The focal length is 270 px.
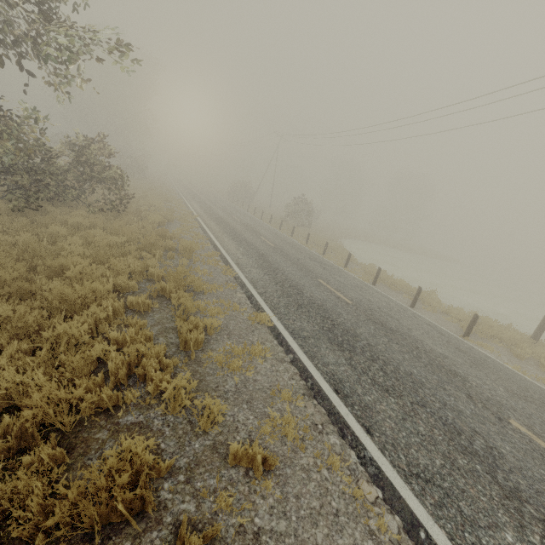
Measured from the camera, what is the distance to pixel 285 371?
5535 mm

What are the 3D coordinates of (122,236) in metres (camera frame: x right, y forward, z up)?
(-5.62, 10.20, 1.35)

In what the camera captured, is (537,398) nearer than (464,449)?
No

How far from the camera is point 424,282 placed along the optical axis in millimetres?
22266

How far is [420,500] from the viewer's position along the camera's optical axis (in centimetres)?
349

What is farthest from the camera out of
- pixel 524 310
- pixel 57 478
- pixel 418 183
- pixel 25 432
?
pixel 418 183

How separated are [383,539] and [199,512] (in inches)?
82.8

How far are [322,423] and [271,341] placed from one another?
233 cm

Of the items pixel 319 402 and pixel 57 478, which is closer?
pixel 57 478

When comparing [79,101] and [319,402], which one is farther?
[79,101]

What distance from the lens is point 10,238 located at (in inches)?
291

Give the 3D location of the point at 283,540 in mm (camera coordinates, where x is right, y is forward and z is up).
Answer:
(111, 2844, -2795)

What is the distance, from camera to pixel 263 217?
3306 centimetres

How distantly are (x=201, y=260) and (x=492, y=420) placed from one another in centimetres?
974

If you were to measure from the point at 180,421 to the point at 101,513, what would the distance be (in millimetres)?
1334

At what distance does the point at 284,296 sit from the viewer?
8945mm

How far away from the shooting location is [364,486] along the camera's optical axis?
3631 mm

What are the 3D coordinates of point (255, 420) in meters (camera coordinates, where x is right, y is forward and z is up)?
(-0.27, 4.20, -2.28)

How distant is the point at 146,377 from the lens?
4359 millimetres

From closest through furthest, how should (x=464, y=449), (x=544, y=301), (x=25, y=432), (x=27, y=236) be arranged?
1. (x=25, y=432)
2. (x=464, y=449)
3. (x=27, y=236)
4. (x=544, y=301)

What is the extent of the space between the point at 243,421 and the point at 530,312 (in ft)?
94.1

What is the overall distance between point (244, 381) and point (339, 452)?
1892 millimetres
